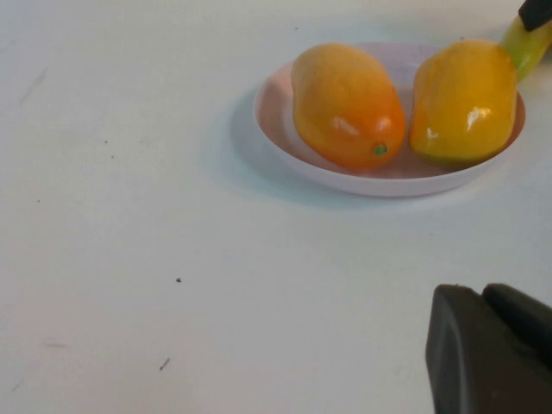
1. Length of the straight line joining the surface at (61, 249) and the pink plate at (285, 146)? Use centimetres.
16
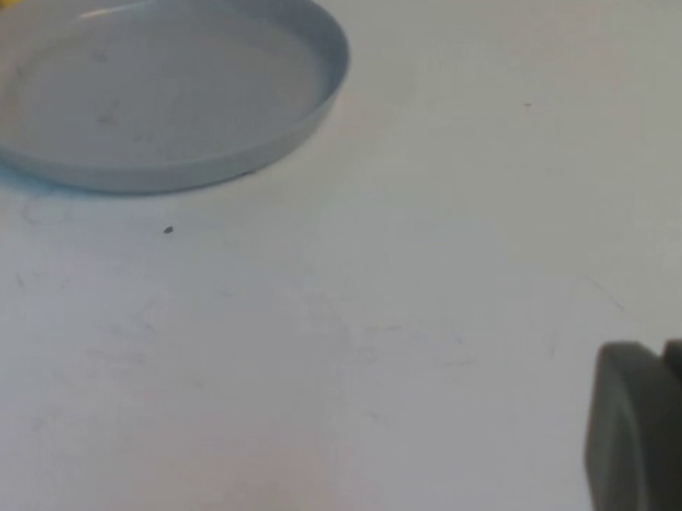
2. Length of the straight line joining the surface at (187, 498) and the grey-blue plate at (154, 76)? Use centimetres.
25
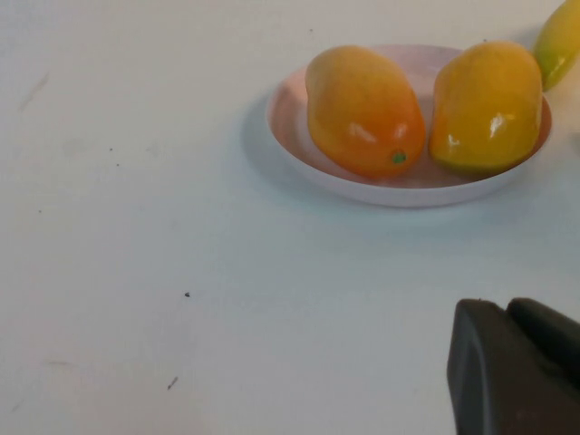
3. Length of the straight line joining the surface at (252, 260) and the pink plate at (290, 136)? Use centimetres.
11
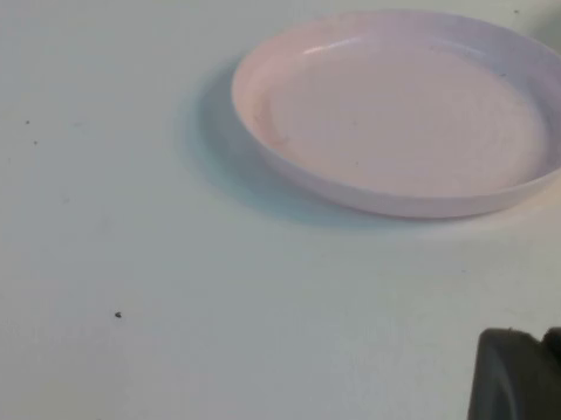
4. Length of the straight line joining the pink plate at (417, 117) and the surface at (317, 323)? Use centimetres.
15
